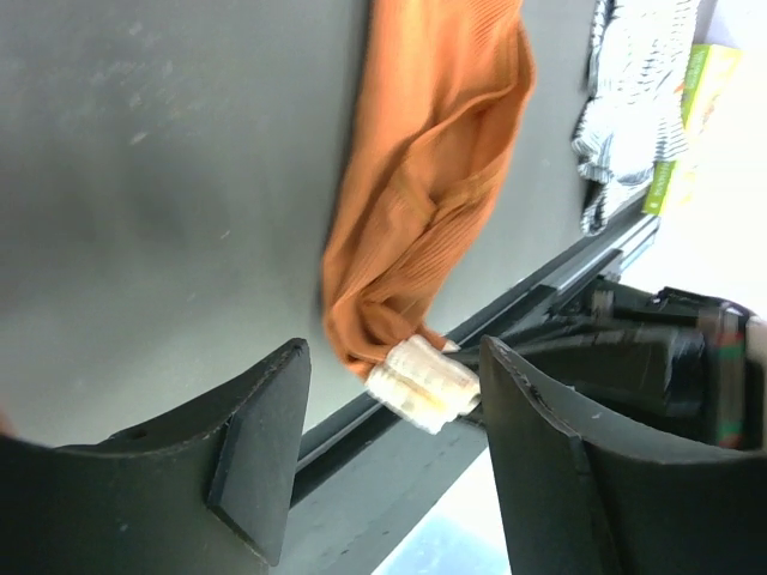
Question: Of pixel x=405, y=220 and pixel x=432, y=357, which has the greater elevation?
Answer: pixel x=432, y=357

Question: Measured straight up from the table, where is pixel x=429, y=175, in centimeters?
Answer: 2.2

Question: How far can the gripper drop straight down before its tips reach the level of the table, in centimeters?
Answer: 5.6

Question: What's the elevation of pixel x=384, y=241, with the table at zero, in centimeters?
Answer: 2.1

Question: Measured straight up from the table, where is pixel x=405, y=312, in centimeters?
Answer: 2.7

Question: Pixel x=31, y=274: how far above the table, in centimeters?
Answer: 0.0

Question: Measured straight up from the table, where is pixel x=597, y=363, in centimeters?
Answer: 10.6

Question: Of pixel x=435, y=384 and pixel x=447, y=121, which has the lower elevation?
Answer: pixel x=447, y=121

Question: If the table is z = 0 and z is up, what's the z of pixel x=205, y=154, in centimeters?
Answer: 0.0

